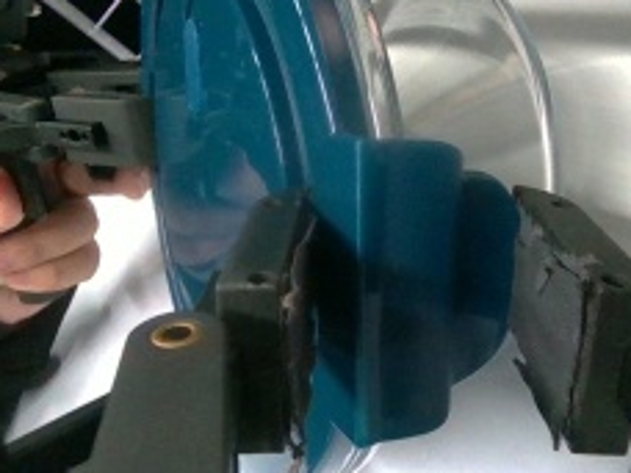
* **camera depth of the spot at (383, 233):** 8.7 cm
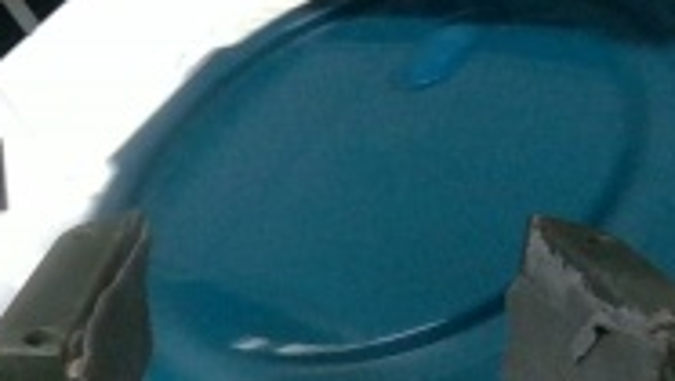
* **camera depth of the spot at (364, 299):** 16.1 cm
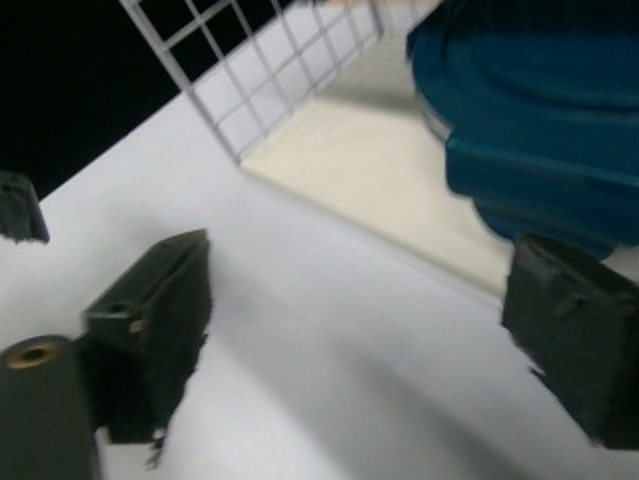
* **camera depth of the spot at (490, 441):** 14.0 cm
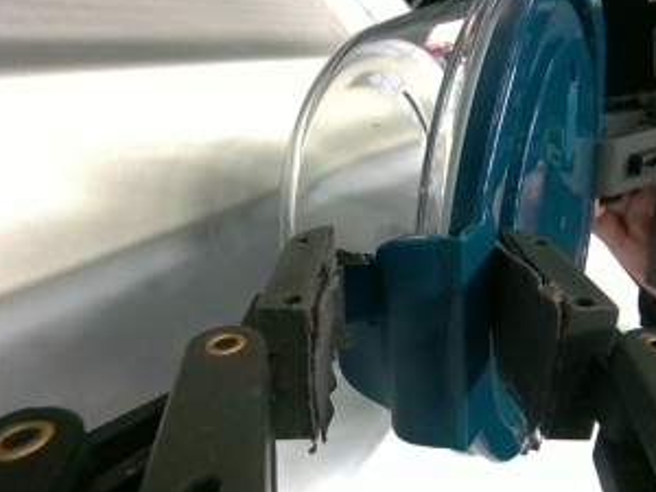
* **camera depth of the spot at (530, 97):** 11.1 cm
